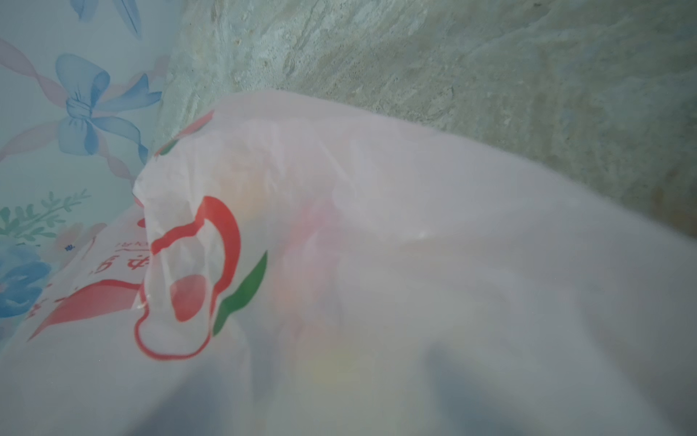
> Give the depth of the spot at (160, 79) relative to the camera. No need to be exact.
46 centimetres
> Compute the depth of the spot at (587, 101) in camera coordinates. No need to be exact.
16 centimetres
> Estimate the distance that separates the spot at (570, 131) and the spot at (145, 46). No need to be exact.
60 centimetres
> Estimate the distance between the camera and the spot at (570, 131). No need to be exact.
17 centimetres
> Give the depth of the spot at (476, 49) relative to the camera. No need to be exact.
19 centimetres
> What is the distance between the camera and the spot at (145, 46)? No need to be exact.
43 centimetres
